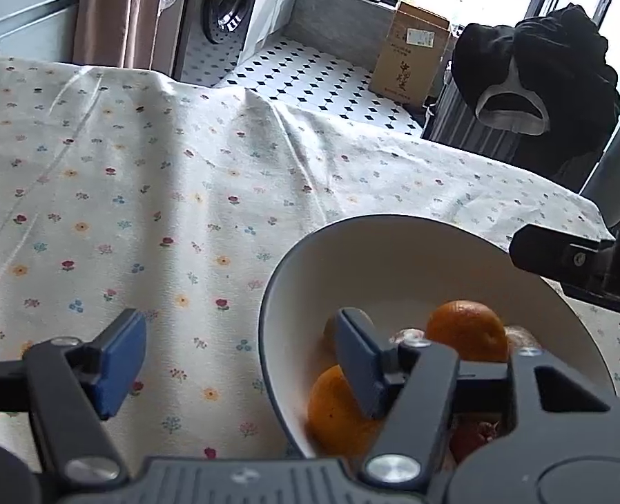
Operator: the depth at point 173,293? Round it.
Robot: 25 cm
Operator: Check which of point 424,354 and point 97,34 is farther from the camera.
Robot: Point 97,34
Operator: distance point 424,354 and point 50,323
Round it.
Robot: 19 cm
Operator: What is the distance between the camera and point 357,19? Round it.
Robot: 253 cm
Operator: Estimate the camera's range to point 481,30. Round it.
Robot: 111 cm
